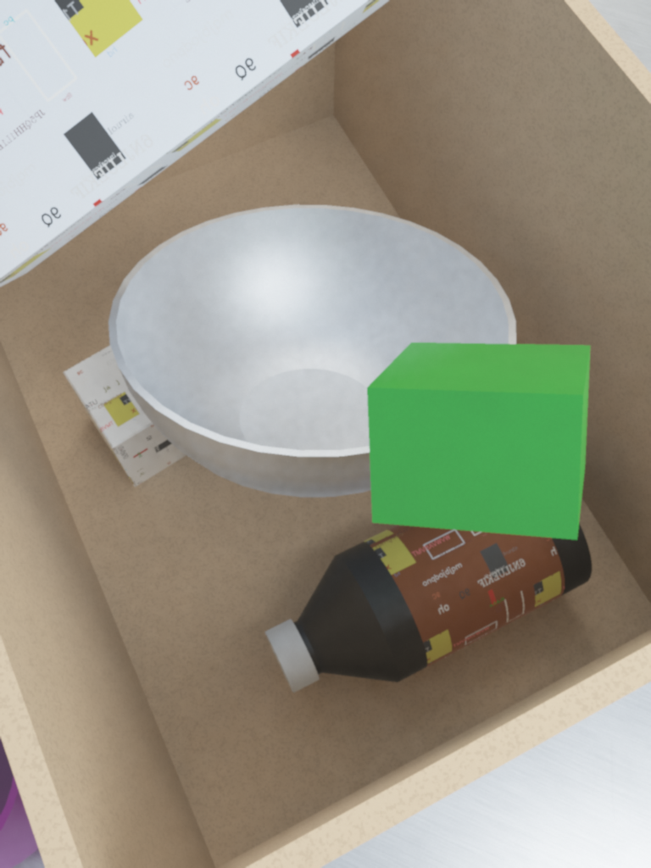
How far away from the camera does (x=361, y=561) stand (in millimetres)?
386

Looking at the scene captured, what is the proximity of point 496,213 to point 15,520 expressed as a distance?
0.847ft

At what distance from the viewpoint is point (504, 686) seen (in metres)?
0.421

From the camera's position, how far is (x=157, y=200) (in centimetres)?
53.1

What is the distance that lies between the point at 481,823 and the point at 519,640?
0.284 ft

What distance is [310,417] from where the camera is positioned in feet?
1.308

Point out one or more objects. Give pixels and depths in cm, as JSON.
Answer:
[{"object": "bottle", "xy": [421, 599], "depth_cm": 37.4}, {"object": "bowl", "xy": [291, 336], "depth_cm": 42.9}]

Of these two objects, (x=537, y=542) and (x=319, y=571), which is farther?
(x=319, y=571)

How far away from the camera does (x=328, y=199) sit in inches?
20.98

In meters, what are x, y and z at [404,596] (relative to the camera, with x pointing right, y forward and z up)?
(0.034, 0.373, -0.070)

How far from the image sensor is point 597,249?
1.140 ft

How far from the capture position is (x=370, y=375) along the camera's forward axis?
418 mm

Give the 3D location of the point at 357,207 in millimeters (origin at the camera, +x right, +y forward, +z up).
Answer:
(20, 531, 139)

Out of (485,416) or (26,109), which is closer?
(485,416)

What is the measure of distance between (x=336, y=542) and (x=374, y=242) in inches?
6.02

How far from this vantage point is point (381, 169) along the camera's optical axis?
0.523 meters

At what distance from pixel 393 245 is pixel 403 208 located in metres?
0.113

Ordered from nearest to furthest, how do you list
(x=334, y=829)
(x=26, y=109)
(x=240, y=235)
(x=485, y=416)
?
(x=334, y=829) → (x=485, y=416) → (x=26, y=109) → (x=240, y=235)
